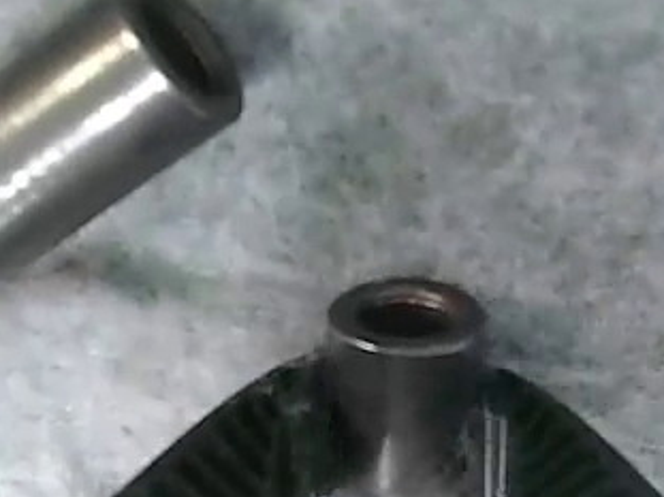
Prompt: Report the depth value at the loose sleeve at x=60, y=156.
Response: 10 cm

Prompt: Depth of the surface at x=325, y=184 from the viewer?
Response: 11 cm

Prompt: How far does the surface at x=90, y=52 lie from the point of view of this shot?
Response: 10 cm

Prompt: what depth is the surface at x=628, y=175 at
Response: 11 cm

